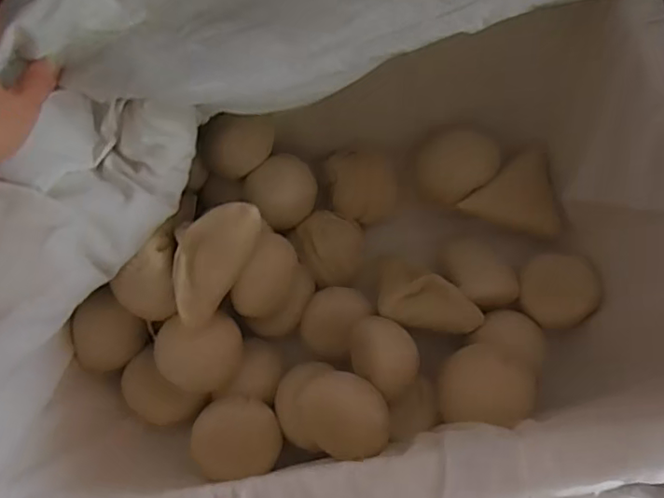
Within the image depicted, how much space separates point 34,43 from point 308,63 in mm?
204

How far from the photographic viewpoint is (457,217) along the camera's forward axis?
61.1 centimetres

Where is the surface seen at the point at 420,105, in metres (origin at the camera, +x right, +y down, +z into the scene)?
(0.095, -0.154, 0.611)

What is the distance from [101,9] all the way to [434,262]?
0.388 m

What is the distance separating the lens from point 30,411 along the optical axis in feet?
1.360

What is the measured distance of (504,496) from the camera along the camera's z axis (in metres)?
0.347

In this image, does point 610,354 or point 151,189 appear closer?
point 151,189

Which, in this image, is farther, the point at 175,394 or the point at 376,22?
the point at 175,394

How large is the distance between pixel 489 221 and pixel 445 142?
9.8 cm

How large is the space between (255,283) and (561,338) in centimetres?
32.3

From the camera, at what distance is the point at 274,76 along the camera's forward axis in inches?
17.43

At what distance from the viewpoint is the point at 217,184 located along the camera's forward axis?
616 millimetres

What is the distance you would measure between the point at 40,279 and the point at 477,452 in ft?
1.065

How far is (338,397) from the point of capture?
0.486m

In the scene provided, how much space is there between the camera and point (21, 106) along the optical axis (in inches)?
16.13

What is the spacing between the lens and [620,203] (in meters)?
0.512

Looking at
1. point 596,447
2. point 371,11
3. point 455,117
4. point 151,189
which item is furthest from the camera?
point 455,117

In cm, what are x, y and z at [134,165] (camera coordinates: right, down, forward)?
(-16.9, -7.2, 48.7)

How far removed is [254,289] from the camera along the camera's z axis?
0.524 metres

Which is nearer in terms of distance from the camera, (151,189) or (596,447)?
(596,447)

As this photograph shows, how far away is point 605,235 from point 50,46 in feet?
1.652

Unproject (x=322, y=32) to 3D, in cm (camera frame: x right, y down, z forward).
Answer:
(-0.8, -16.8, 44.1)

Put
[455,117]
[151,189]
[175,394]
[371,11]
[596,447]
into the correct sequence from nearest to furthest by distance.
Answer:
1. [596,447]
2. [371,11]
3. [151,189]
4. [175,394]
5. [455,117]
